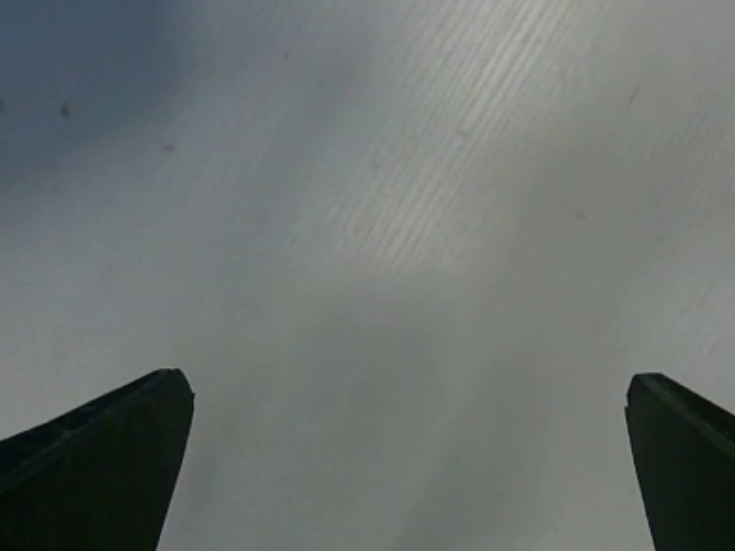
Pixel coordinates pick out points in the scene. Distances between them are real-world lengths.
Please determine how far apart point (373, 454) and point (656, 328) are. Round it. ~14 centimeters
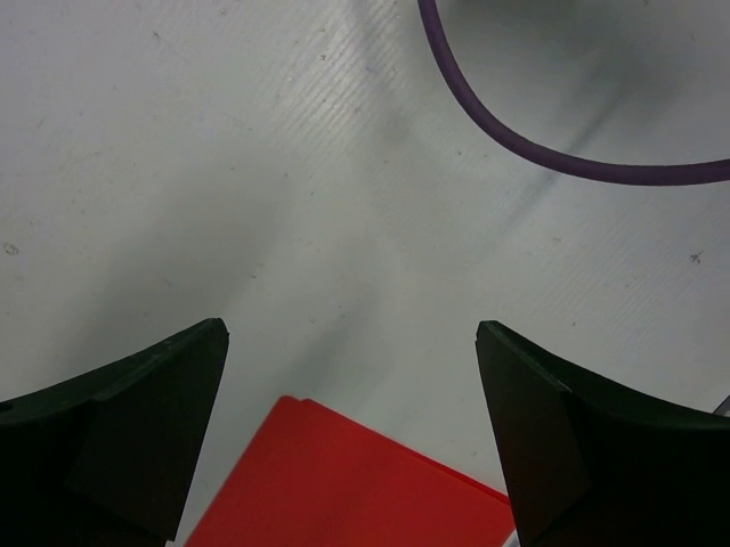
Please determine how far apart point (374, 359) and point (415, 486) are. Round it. ~10 centimeters
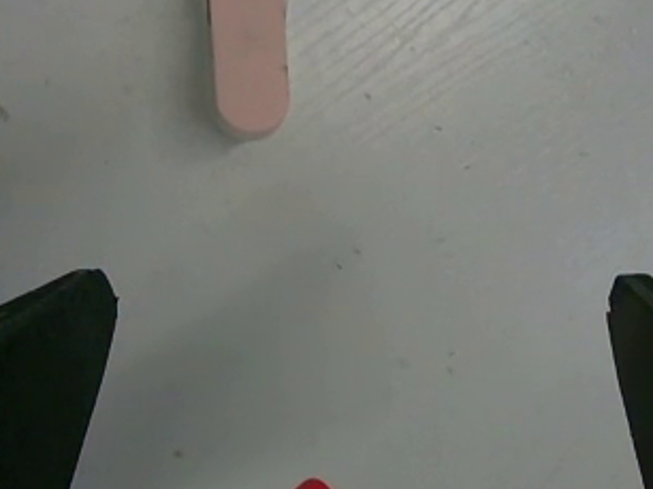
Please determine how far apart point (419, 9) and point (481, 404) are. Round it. ~15 centimeters
